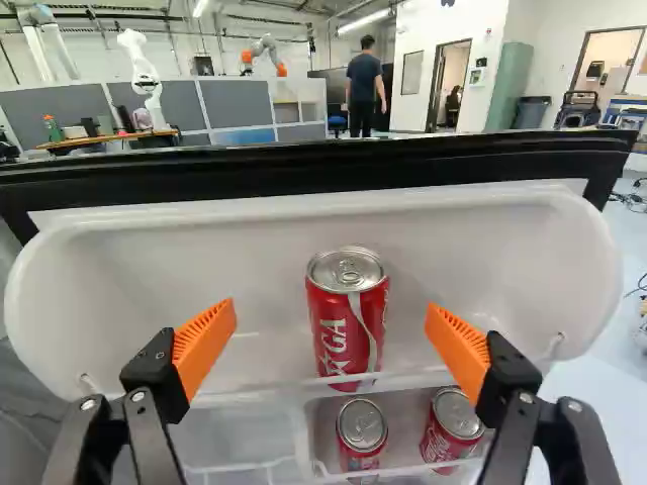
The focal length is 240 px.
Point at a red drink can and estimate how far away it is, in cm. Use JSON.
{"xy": [347, 280], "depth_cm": 15.0}
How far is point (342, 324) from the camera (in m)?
0.151
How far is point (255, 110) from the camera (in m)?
3.128
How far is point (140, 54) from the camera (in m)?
1.827
